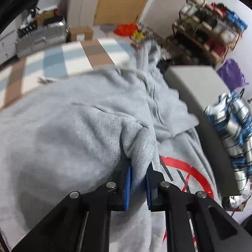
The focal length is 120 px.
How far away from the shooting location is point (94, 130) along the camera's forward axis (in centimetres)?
11.9

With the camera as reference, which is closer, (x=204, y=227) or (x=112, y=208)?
(x=204, y=227)

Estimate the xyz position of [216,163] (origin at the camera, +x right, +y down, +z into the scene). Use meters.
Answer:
(0.195, 0.079, 0.199)

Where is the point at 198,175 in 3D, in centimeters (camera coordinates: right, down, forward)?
(11.9, 8.0, 15.8)

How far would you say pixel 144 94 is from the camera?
0.17 metres

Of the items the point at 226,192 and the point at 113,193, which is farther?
the point at 226,192

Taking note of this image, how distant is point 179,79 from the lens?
0.753 feet

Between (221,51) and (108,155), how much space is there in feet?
3.77

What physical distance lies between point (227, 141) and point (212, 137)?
36mm

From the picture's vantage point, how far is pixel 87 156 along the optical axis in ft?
0.37

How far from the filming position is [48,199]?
0.296 ft

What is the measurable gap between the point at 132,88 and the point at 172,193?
141 mm

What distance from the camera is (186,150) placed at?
17.0cm

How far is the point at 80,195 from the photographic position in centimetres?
6.5

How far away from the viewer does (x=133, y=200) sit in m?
0.09

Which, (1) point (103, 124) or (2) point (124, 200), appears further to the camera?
(1) point (103, 124)
